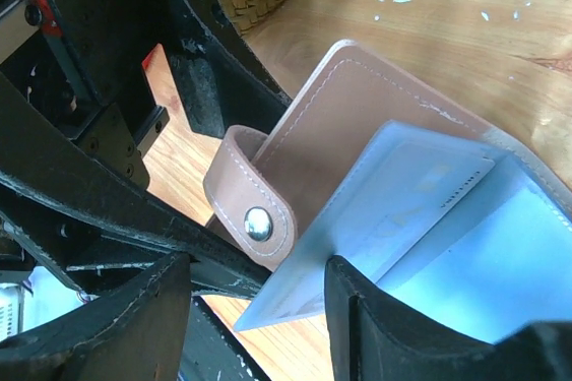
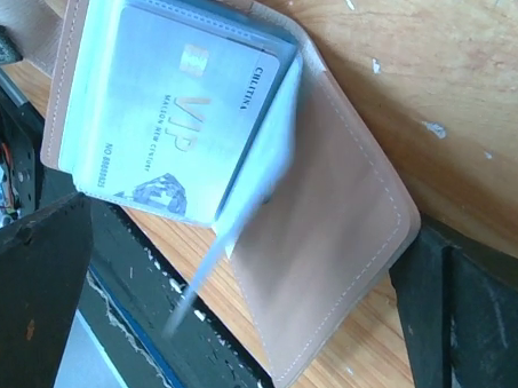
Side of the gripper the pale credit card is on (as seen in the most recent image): left
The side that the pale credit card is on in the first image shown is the right.
